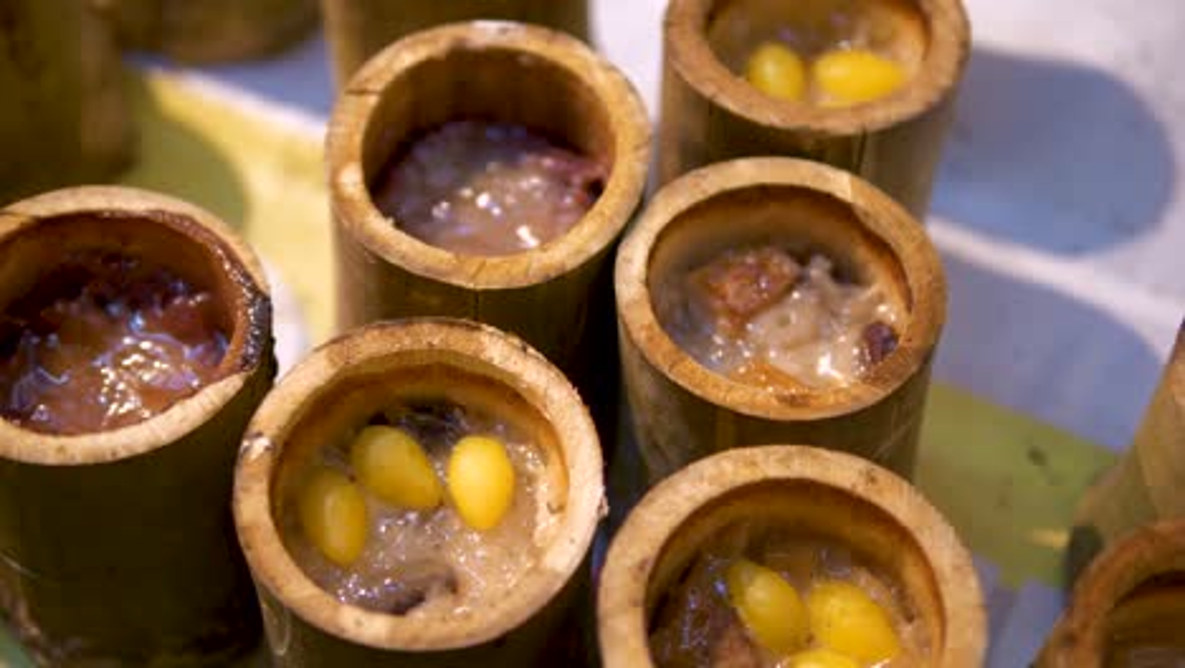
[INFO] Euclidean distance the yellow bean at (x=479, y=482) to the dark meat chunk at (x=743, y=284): 0.078m
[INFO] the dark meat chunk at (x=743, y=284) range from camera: 0.551m
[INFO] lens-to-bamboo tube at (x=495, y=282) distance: 0.526m
